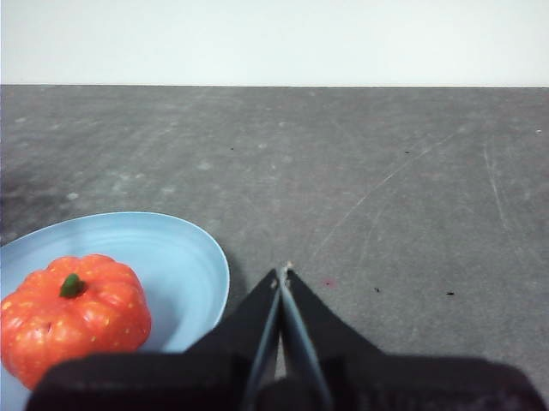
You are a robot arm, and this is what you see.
(1) By how much does the camera's distance to the spot at (317, 132) exceed its distance to the plate at (185, 258) in centimeters? Return JSON.
Solution: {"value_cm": 23.2}
(2) Figure out whether the spot at (149, 138) or the spot at (76, 232) is nearer the camera. Return JSON.
Solution: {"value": "spot at (76, 232)"}
(3) Need to know how much deeper the spot at (54, 95) is than the spot at (65, 215). (in centimeters) Return JSON.
Solution: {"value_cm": 33.7}
(4) The spot at (32, 367) — depth in centimeters? Return JSON.
Solution: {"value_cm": 19.5}
(5) At what distance from the camera does the spot at (169, 207) appear in centimeters? Return JSON.
Solution: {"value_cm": 39.3}
